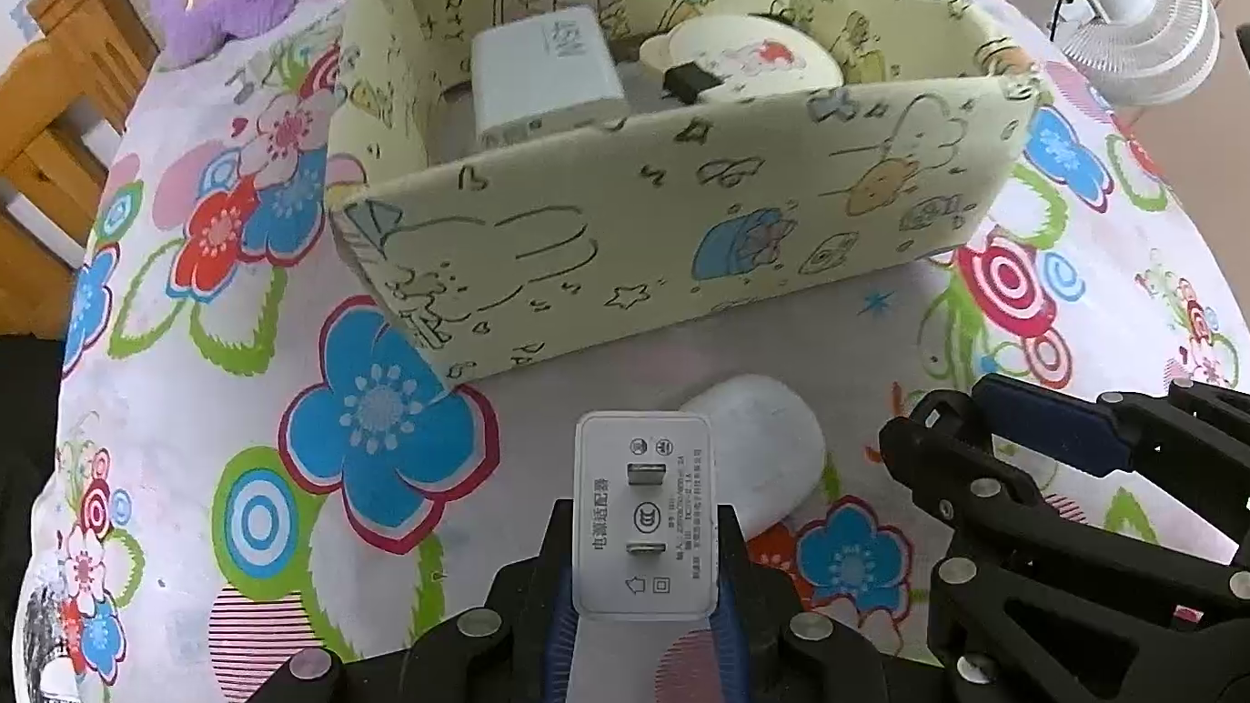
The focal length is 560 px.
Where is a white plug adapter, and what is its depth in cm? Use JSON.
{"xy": [644, 516], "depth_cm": 9.6}
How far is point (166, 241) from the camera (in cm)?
21.4
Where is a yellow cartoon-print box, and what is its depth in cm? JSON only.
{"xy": [659, 220], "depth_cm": 12.7}
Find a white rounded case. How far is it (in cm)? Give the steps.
Position in the image: (765, 452)
Opposite edges: (732, 378), (789, 514)
Size in the image = √((789 − 732)² + (514 − 378)²) = 147 px
True size ≈ 4.5 cm
Distance = focal length × true size ÷ size in the image = 560 × 4.5 ÷ 147 = 17.1 cm
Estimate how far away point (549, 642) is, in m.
0.072
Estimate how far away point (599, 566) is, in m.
0.093
